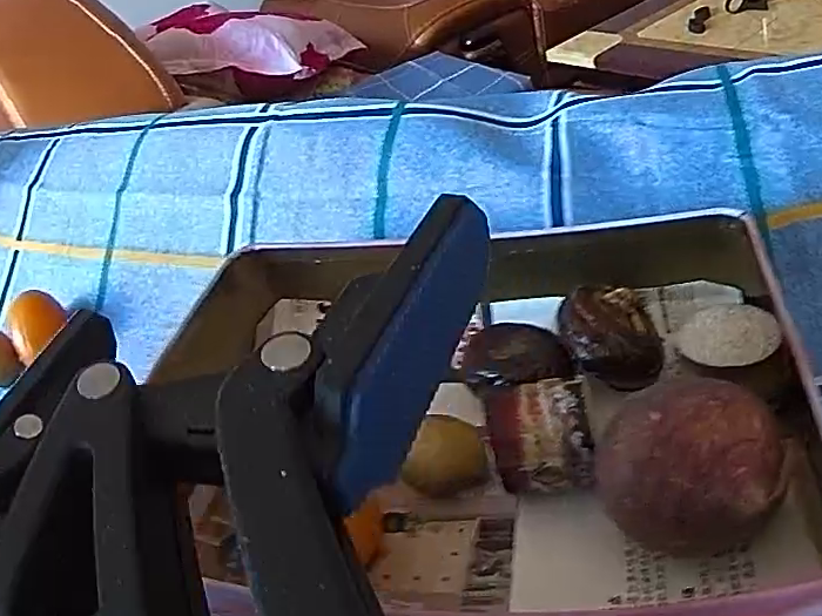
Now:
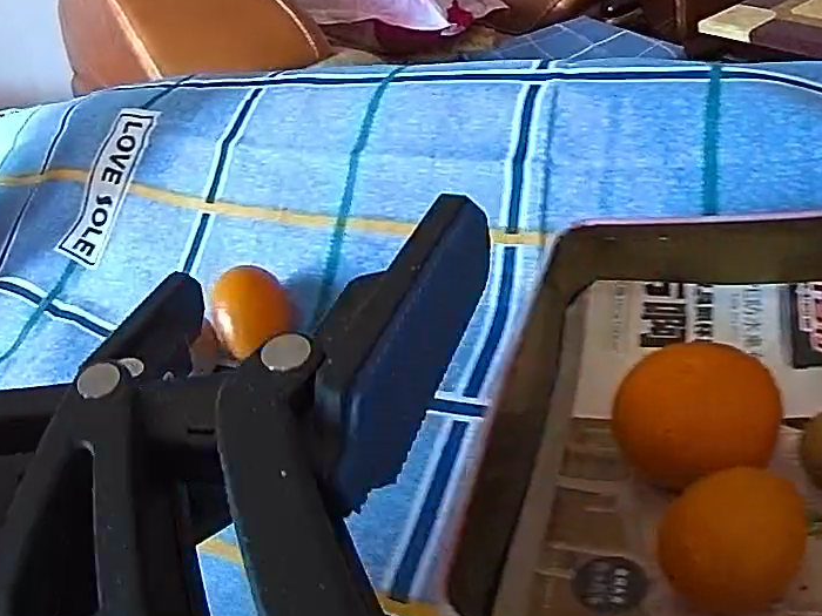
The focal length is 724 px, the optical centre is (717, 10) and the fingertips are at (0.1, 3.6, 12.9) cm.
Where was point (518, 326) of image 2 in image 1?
[175, 332]
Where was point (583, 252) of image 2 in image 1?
[253, 275]
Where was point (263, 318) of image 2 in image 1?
[40, 335]
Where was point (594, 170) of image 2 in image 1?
[291, 202]
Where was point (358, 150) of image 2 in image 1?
[122, 190]
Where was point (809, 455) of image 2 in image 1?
[408, 460]
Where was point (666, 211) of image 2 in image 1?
[341, 237]
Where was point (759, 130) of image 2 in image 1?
[423, 163]
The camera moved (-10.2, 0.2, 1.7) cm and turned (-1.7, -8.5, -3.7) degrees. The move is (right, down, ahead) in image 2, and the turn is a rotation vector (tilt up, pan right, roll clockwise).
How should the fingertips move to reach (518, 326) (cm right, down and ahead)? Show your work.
Match in image 1: (175, 332)
Lens distortion: too large to triangulate
Estimated depth ~ 18.2 cm
Right of the camera ~ -5.5 cm
Down from the camera ~ 8.8 cm
Offset = (right, down, depth) - fingertips = (-5.5, 8.8, 18.2) - (0.1, 3.6, 12.9) = (-5.6, 5.2, 5.3) cm
Between the fingers? no
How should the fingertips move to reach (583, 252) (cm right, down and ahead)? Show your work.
Match in image 1: (253, 275)
Lens distortion: too large to triangulate
Estimated depth ~ 23.6 cm
Right of the camera ~ -4.6 cm
Down from the camera ~ 8.3 cm
Offset = (right, down, depth) - fingertips = (-4.6, 8.3, 23.6) - (0.1, 3.6, 12.9) = (-4.7, 4.7, 10.7) cm
Between the fingers? no
